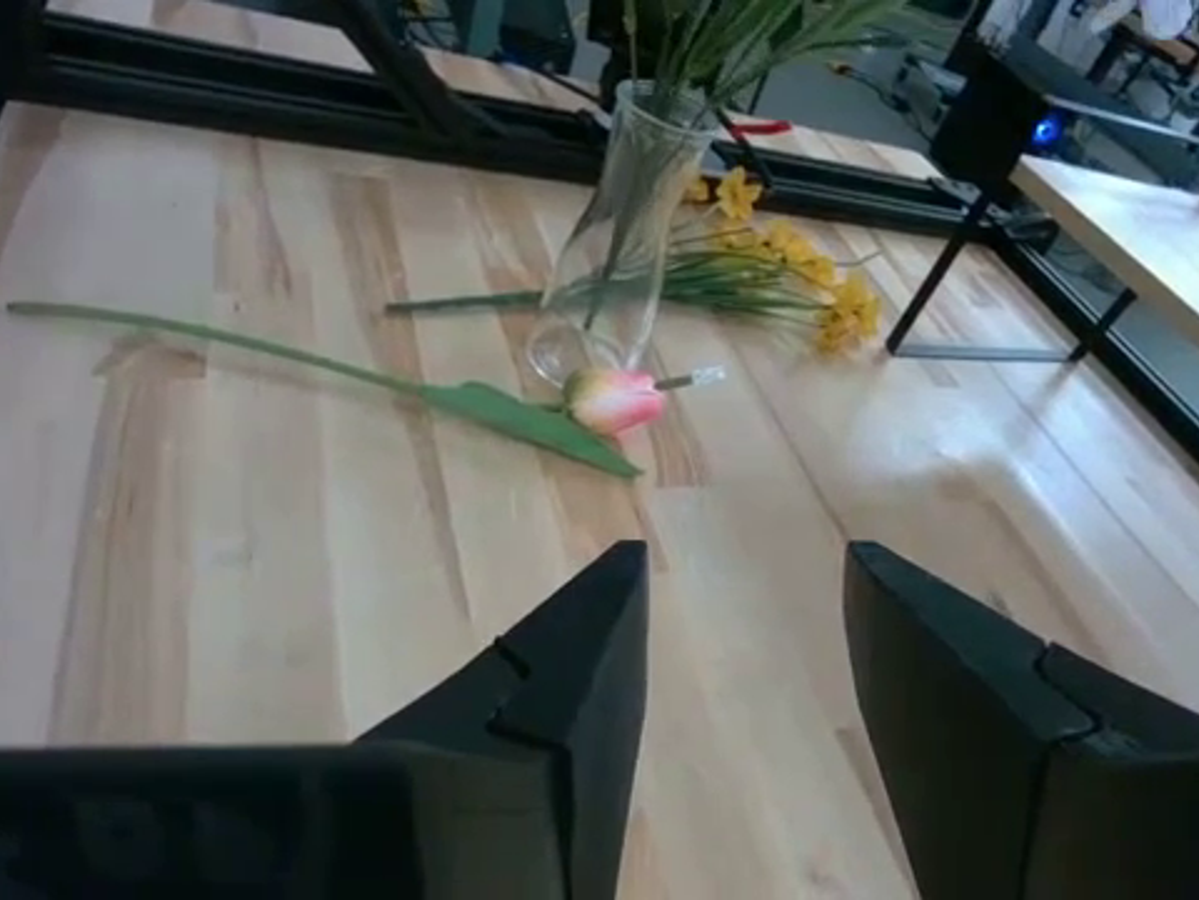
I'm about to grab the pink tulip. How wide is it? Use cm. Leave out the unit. 2.9
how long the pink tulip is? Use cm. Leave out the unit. 4.5
